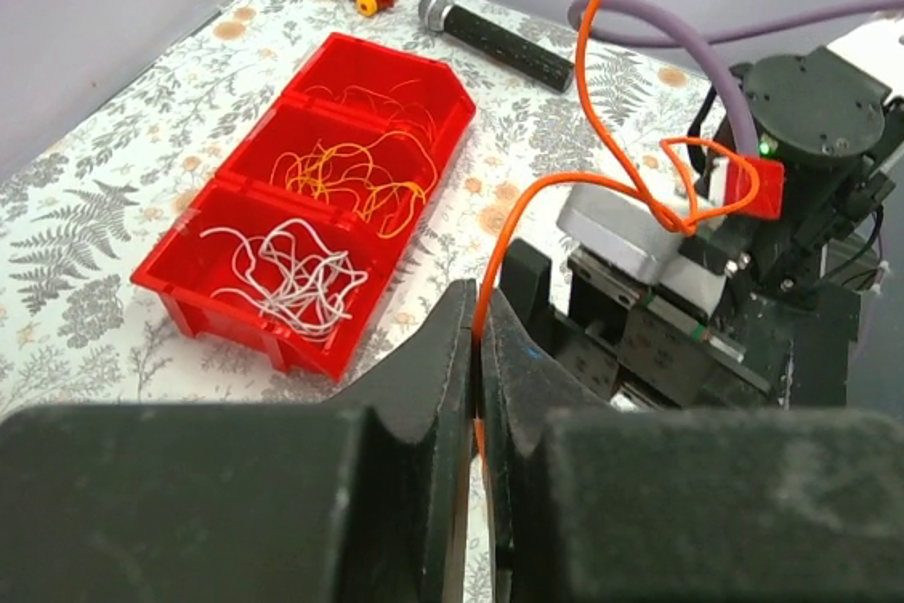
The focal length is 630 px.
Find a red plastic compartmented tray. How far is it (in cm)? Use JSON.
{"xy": [364, 93], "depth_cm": 75.8}
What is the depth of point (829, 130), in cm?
24.5
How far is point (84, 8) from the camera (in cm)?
66.6
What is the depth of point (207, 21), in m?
0.831
